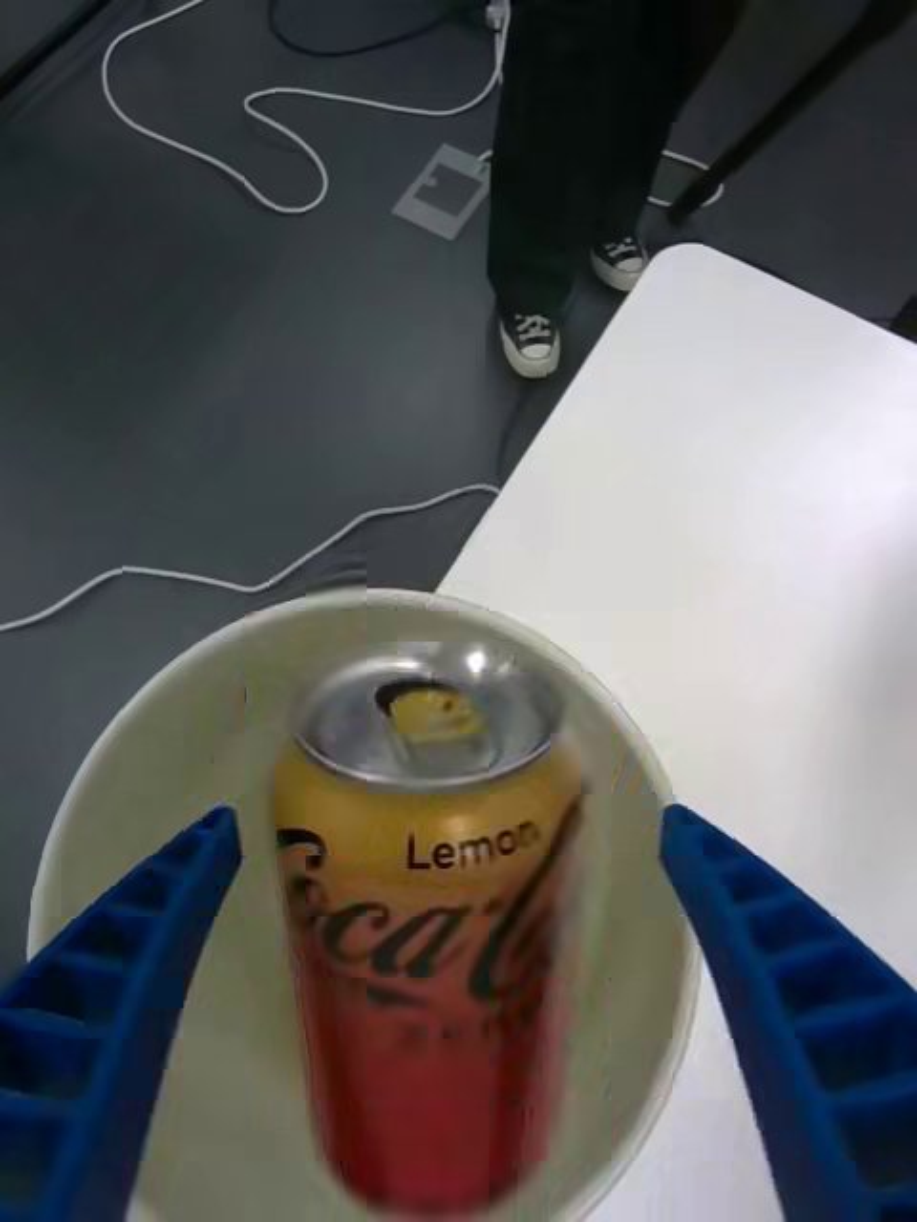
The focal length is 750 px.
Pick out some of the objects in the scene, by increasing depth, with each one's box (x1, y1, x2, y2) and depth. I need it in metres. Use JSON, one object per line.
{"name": "white bowl", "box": [29, 592, 699, 1222], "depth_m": 0.243}
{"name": "black sneaker", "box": [499, 313, 560, 378], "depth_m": 1.472}
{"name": "black sneaker", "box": [590, 237, 650, 292], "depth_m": 1.535}

